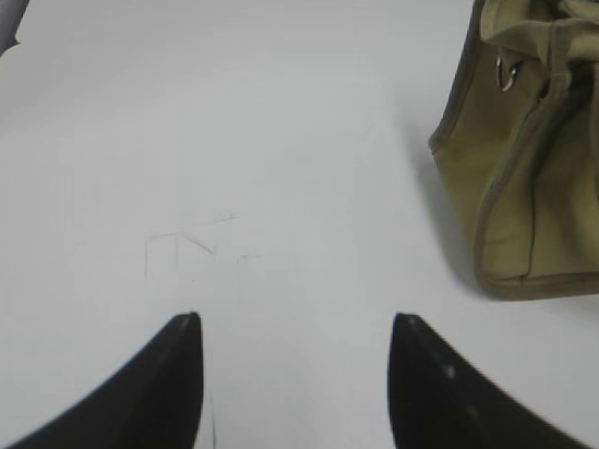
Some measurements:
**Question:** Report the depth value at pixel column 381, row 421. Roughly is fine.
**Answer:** 27 centimeters

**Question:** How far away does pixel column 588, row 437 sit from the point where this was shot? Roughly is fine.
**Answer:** 26 centimeters

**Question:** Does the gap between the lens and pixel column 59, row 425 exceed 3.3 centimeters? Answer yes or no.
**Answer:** yes

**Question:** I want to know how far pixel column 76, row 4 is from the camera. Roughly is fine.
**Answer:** 51 centimeters

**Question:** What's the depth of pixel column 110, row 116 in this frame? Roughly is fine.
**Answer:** 41 centimeters

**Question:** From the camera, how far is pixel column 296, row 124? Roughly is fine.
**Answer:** 40 centimeters

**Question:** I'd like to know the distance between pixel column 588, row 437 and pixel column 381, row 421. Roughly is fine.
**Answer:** 10 centimeters

